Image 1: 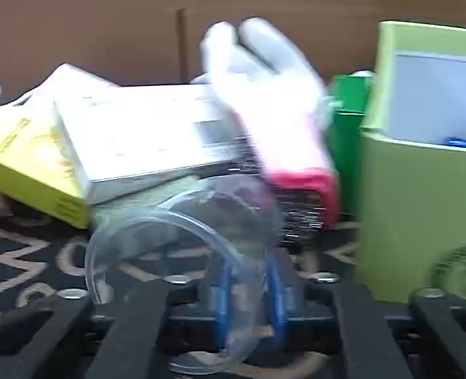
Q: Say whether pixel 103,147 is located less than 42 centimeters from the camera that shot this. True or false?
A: true
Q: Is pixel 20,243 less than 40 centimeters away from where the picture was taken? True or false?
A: true
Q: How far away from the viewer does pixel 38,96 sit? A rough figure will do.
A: Estimated at 29 centimeters.
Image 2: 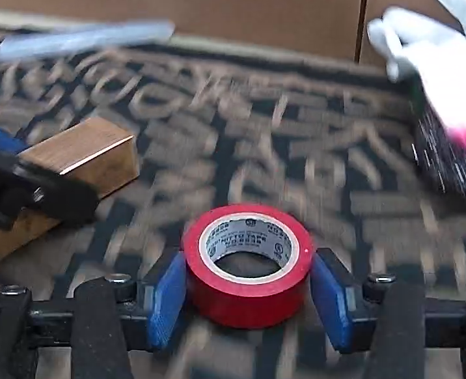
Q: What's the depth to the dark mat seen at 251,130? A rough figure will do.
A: Estimated at 29 centimeters.
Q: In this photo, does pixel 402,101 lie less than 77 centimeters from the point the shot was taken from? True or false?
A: true
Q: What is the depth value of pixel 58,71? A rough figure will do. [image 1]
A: Approximately 32 centimeters.
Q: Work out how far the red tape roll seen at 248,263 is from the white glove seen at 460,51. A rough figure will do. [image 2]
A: About 19 centimeters apart.
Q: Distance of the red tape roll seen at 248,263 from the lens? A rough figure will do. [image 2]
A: Roughly 18 centimeters from the viewpoint.
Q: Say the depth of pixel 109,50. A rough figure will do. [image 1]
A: Its depth is about 36 centimeters.
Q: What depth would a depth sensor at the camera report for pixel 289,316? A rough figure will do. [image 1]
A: 9 centimeters, roughly.
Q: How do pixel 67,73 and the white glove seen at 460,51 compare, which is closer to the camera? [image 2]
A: The white glove seen at 460,51 is closer to the camera.
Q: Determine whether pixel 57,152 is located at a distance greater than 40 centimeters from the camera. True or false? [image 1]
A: false
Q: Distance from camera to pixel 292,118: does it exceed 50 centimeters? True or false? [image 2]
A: false
